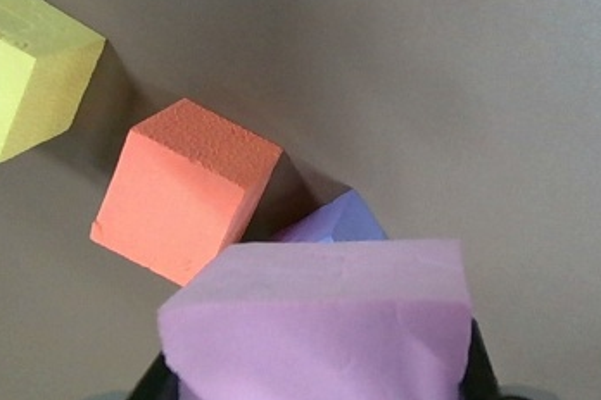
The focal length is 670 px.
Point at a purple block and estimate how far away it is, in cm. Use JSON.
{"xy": [316, 356], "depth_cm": 12.9}
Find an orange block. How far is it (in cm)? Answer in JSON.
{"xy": [192, 171], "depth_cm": 29.5}
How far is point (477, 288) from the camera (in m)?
0.351
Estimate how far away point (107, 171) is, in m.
0.369
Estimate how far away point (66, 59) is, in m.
0.320
